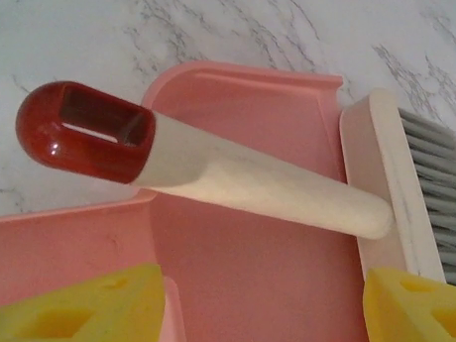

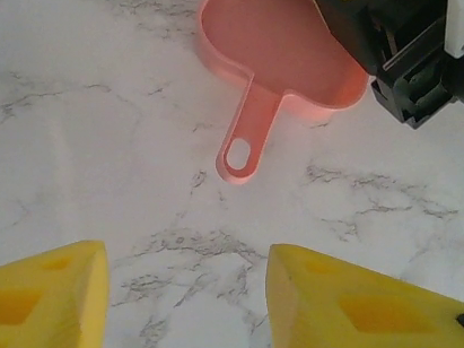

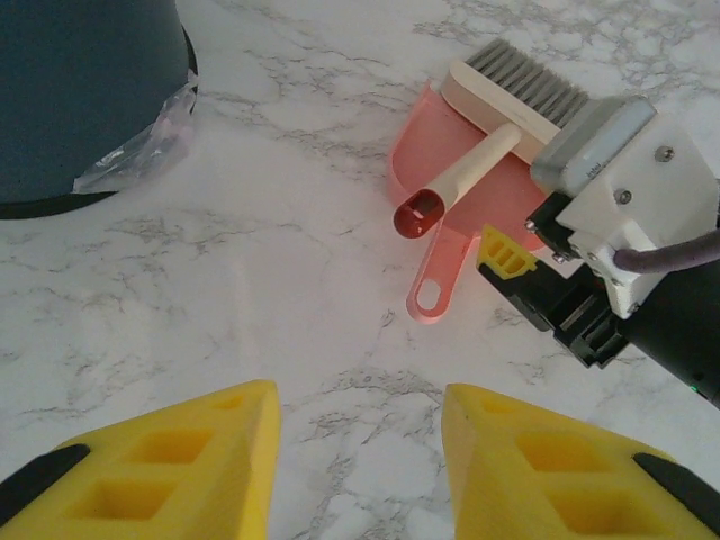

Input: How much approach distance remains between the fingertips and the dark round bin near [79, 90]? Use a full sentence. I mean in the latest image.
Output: The along-axis distance from the fingertips to the dark round bin near [79, 90] works out to 17.4 centimeters.
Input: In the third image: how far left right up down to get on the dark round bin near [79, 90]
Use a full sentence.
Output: To face the dark round bin near [79, 90] head-on, the hand should translate 15.1 centimeters left and 4.1 centimeters up.
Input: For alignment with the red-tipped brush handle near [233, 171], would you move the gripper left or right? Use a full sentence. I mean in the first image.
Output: Relative to my fingers, the red-tipped brush handle near [233, 171] is on my left.
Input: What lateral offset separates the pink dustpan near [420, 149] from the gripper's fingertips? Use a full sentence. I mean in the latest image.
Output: The TCP must translate sideways to align with the pink dustpan near [420, 149], by 4.4 centimeters right.
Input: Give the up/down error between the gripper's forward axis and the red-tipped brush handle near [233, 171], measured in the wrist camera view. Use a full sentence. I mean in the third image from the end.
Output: The gripper-frame vertical offset from the gripper line to the red-tipped brush handle near [233, 171] comes out to 0.9 centimeters up.
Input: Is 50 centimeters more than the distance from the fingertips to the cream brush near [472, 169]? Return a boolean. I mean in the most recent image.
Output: True
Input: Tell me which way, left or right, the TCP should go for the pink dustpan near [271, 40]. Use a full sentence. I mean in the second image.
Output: The pink dustpan near [271, 40] is positioned to the gripper's right.
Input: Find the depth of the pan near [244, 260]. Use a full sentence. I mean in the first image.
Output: The pan near [244, 260] sits 16.7 centimeters from the camera.
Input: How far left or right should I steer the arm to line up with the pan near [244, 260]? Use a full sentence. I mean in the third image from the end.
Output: The lateral move that lines the hand up with the pan near [244, 260] is 0.9 centimeters left.
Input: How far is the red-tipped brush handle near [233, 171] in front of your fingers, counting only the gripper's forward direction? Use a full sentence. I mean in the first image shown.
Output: The forward distance from the fingertips along the approach axis to the red-tipped brush handle near [233, 171] is 3.9 centimeters.
